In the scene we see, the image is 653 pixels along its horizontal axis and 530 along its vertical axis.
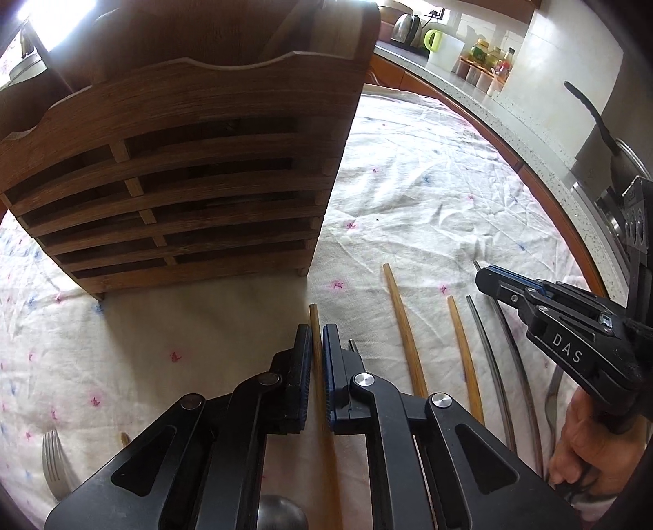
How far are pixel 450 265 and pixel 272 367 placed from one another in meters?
0.15

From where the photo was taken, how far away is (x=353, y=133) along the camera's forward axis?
0.25 meters

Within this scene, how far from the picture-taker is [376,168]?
0.22m

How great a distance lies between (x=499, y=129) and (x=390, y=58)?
472 millimetres

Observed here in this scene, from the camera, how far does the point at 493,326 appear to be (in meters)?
0.15

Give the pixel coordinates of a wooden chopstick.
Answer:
(315, 326)

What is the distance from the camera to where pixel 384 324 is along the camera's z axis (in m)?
0.14

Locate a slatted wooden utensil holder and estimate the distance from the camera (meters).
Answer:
(183, 171), 0.072 meters

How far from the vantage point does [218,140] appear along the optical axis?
0.211ft

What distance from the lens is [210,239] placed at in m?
0.10

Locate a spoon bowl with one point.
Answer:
(282, 513)

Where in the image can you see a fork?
[53, 465]

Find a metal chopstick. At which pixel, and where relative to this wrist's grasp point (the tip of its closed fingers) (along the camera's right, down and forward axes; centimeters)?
(491,360), offset (12.3, 3.0, 0.3)

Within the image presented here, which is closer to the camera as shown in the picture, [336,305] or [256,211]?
[256,211]

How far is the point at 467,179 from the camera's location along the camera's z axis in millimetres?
247

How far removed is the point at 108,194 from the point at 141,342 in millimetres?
82

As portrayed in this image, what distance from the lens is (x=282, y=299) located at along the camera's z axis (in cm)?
13.7

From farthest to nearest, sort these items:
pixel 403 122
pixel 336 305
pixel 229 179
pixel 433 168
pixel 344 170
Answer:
pixel 403 122 → pixel 433 168 → pixel 344 170 → pixel 336 305 → pixel 229 179

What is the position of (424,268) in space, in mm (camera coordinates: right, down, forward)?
(77, 1, 164)

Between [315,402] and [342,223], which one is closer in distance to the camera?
[315,402]

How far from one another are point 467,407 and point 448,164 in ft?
0.86

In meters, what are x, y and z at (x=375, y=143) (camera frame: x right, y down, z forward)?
(0.066, -0.135, 0.245)

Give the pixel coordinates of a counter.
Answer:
(526,135)
